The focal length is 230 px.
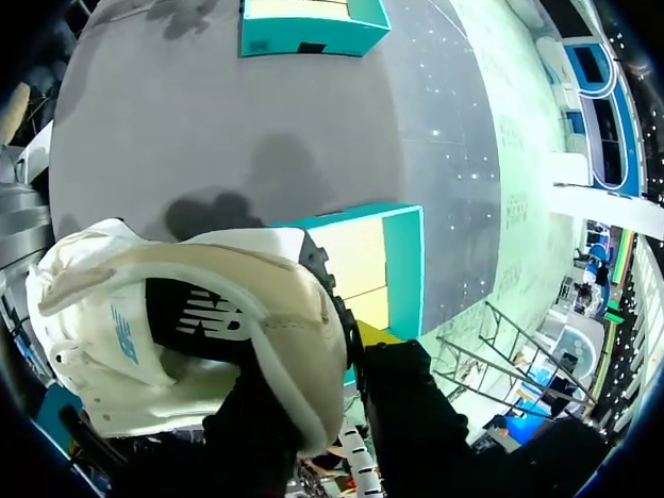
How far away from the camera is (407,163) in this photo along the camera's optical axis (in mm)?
531

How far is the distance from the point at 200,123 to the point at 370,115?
38.5 cm

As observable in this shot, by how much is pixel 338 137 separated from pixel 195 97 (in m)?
0.335

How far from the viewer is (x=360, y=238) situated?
523mm

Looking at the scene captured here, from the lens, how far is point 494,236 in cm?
76.3

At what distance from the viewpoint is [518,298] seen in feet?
8.709

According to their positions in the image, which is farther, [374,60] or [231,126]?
[374,60]

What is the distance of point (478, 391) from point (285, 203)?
251.4cm

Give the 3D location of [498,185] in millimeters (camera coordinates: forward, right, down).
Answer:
(705, 674, -250)

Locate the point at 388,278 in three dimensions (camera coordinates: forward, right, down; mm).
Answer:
(564, 146, 75)

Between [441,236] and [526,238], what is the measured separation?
118.15 inches

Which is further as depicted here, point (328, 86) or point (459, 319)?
point (459, 319)

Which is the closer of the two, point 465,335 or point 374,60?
point 374,60

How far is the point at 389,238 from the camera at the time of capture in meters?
0.518

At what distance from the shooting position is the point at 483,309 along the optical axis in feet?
7.131

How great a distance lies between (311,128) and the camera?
0.430 m

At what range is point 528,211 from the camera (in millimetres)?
2248
